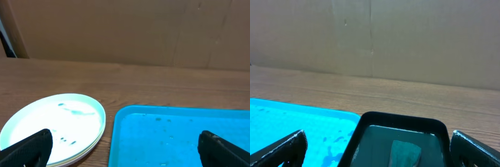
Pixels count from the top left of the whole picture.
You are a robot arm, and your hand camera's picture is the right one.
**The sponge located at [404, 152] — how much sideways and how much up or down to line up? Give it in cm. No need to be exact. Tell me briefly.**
Translate 5 centimeters right and 15 centimeters down.

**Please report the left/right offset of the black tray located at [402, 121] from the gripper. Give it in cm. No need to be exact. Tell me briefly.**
Should be 6 centimeters right.

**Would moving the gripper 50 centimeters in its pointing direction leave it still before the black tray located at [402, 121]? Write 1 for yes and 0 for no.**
0

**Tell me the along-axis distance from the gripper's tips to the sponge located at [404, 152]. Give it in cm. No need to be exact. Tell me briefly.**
12 centimeters along the approach axis.

